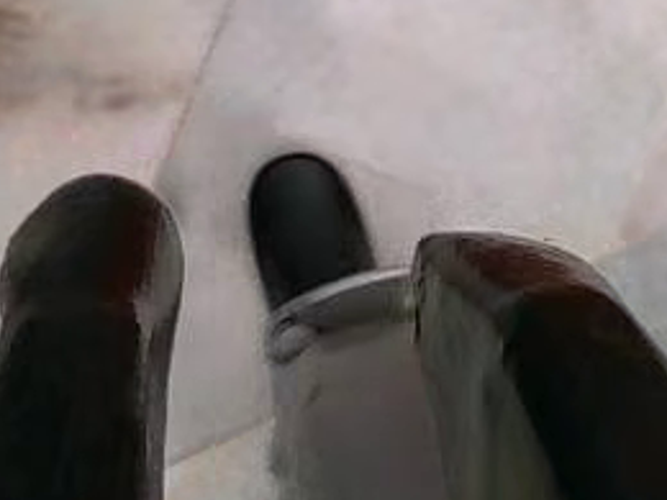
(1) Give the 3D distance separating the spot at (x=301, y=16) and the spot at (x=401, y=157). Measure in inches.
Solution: 4.0 in.
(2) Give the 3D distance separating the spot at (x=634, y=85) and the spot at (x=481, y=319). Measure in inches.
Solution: 22.9 in.
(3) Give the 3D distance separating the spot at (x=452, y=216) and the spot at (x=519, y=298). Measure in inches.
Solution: 21.7 in.
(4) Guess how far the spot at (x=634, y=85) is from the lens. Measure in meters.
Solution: 0.631 m.
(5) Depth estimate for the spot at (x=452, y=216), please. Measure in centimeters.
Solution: 62.8 cm.
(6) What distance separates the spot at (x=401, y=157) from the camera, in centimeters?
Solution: 62.4 cm.
